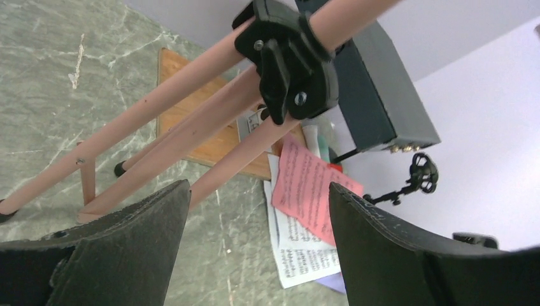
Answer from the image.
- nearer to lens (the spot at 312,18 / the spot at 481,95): spot at 312,18
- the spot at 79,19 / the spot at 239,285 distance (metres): 0.481
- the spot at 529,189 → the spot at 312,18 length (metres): 0.877
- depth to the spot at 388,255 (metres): 0.075
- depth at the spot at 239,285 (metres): 0.433
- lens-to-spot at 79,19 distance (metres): 0.417
